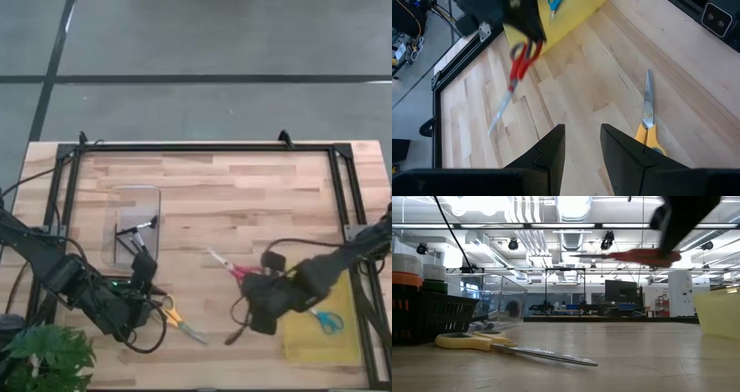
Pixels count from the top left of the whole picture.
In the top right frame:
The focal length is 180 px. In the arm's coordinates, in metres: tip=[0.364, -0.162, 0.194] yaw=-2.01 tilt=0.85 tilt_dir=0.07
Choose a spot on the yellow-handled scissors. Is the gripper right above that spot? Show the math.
Yellow-handled scissors: at (647, 117)
Where the gripper would land: (637, 152)
Error right in the picture ≈ 0.024 m
Error up in the picture ≈ 0.053 m
Picture right, in the arm's axes = (cos(yaw), sin(yaw)) = (cos(-2.01), sin(-2.01)) = (-0.425, -0.905)
Picture up, in the arm's axes = (-sin(yaw), cos(yaw)) = (0.905, -0.425)
Move = error right × picture right + error up × picture up = 0.024 × (-0.425, -0.905) + 0.053 × (0.905, -0.425) = (0.038, -0.044) m
New position = tip + move = (0.364, -0.162) + (0.038, -0.044) = (0.402, -0.206) m
Distance to move = √(0.038² + (-0.044)²) = 0.058 m
Lined up (within 0.02 m)? 0.058 ≥ 0.02, so no
